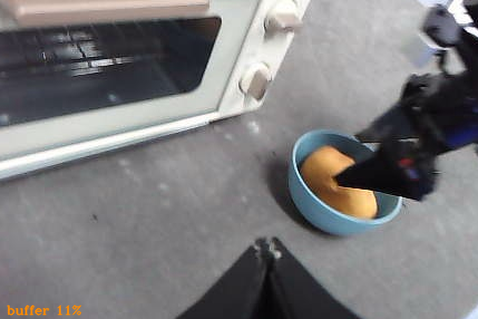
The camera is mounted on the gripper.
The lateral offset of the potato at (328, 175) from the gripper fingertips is 6.0 centimeters to the right.
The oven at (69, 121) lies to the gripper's left.
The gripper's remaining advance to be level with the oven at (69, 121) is 29.4 centimeters.
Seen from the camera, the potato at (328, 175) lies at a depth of 50.3 centimeters.
